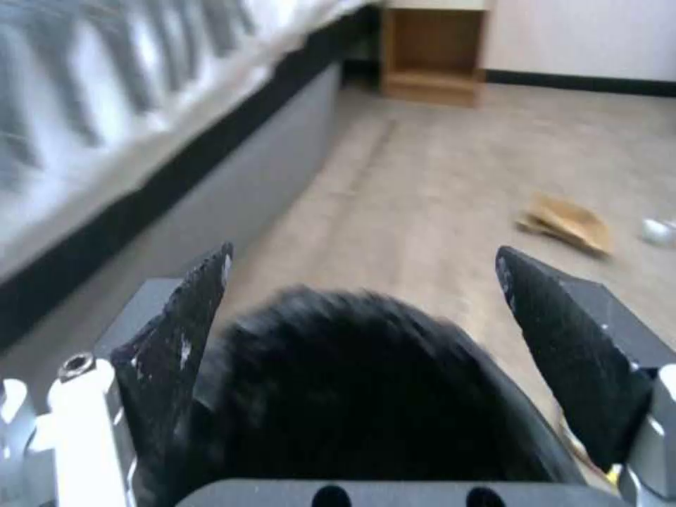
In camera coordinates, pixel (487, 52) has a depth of 154 cm.
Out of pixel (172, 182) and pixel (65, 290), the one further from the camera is pixel (172, 182).
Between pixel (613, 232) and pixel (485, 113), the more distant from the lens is pixel (485, 113).
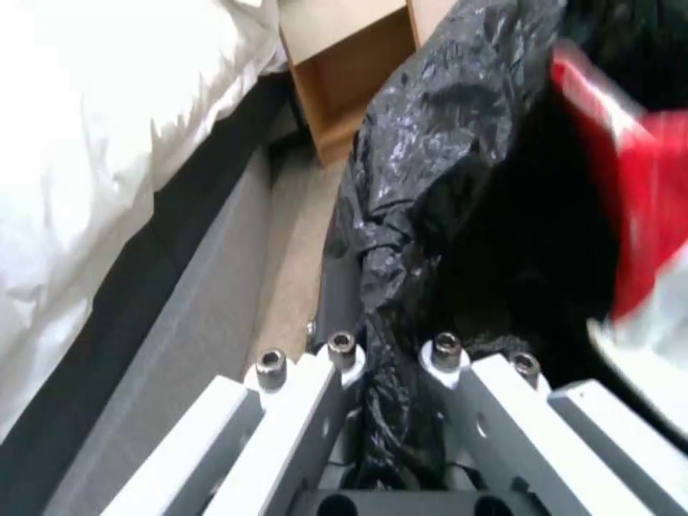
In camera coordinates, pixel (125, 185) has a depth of 45 cm.
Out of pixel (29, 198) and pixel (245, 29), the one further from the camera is pixel (245, 29).
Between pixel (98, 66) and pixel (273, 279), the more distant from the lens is pixel (273, 279).
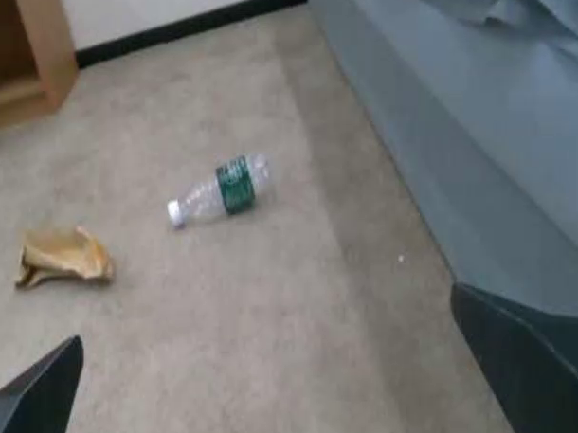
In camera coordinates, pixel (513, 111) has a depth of 35 cm.
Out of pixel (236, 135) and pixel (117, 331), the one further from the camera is pixel (236, 135).
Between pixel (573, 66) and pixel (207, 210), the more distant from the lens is pixel (207, 210).
